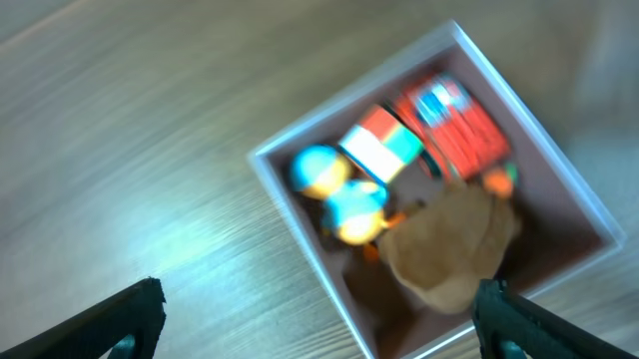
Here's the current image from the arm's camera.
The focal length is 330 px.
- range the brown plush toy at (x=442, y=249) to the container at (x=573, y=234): 11 cm
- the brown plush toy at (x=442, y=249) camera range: 25 cm
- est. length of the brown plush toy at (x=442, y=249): 10 cm
